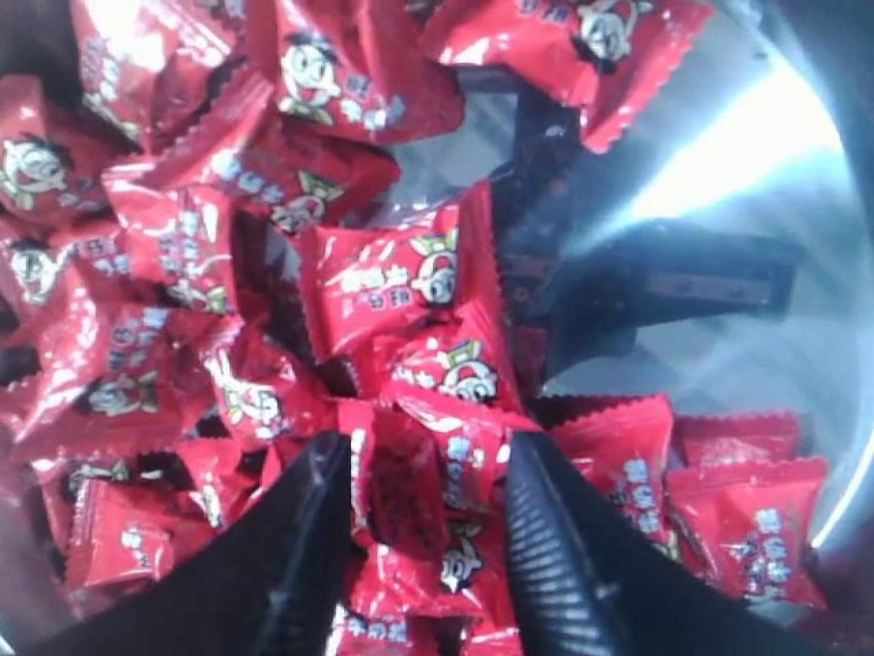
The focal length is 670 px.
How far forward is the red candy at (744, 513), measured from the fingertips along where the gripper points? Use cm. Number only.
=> 1.2
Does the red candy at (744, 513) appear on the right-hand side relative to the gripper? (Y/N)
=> Y
